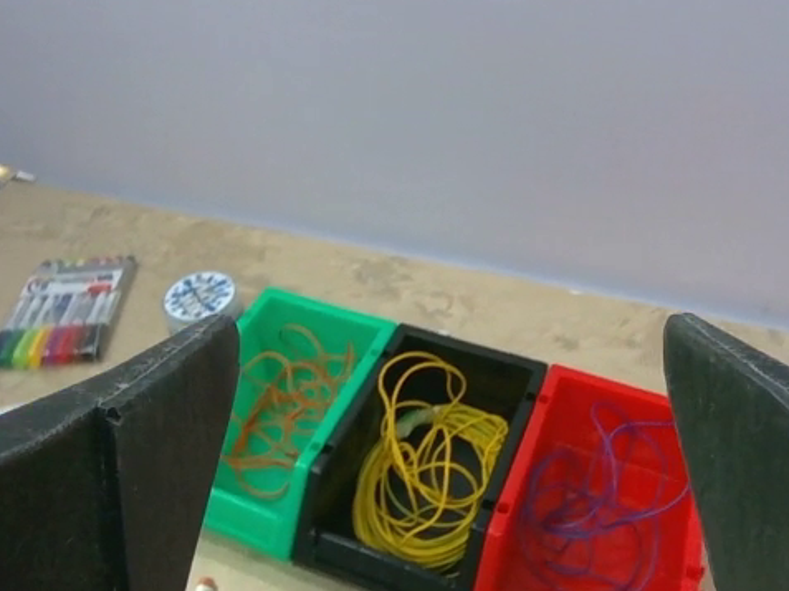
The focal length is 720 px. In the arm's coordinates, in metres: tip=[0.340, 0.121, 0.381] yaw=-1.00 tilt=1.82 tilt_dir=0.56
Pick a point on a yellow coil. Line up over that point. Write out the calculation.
Yellow coil: pixel (427, 466)
Spot straight below the gripper: below the picture
Error right in the picture ≈ -0.033 m
Error up in the picture ≈ 0.208 m
Picture right, in the arm's axes = (cos(yaw), sin(yaw)) = (cos(-1.00), sin(-1.00)) = (0.540, -0.841)
Picture up, in the arm's axes = (-sin(yaw), cos(yaw)) = (0.841, 0.540)
Move = error right · picture right + error up · picture up = -0.033 · (0.540, -0.841) + 0.208 · (0.841, 0.540) = (0.157, 0.140) m
Goal = tip + move = (0.340, 0.121) + (0.157, 0.140) = (0.497, 0.261) m
Length of the move = √(0.157² + 0.140²) = 0.210 m
Lined up before the move (within 0.02 m)? 0.210 ≥ 0.02, so no
